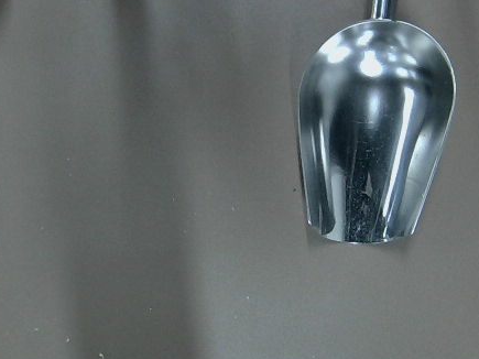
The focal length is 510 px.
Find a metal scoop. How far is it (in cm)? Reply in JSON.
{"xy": [379, 85], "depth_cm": 32.2}
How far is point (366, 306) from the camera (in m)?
0.353
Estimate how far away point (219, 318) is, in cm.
35.9
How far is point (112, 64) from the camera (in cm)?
36.9
